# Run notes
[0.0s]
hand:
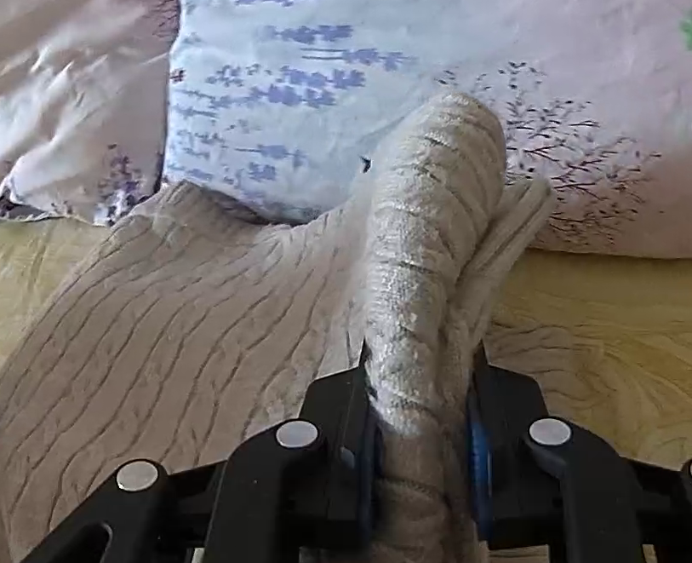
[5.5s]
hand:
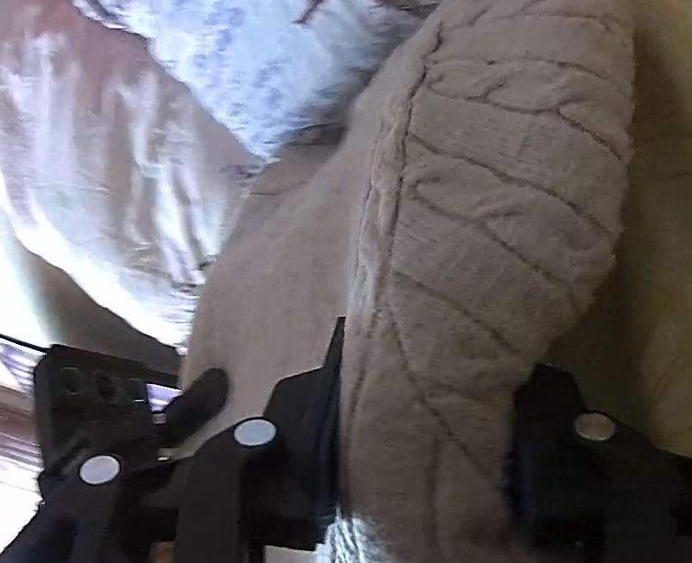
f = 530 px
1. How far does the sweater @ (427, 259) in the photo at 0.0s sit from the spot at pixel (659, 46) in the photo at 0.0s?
Just about 17.7 cm.
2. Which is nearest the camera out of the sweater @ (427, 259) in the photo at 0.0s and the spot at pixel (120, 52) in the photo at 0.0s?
The sweater @ (427, 259) in the photo at 0.0s is closer to the camera.
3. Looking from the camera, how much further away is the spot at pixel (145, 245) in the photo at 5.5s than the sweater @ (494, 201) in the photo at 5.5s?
It's 42.8 cm deeper.
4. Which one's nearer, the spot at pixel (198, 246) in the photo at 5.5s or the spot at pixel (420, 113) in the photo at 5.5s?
The spot at pixel (420, 113) in the photo at 5.5s is the nearer one.
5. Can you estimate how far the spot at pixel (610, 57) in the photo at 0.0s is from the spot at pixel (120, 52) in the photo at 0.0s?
That's roughly 30.7 cm.
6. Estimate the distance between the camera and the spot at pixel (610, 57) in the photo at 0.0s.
I'd estimate 19.5 cm.
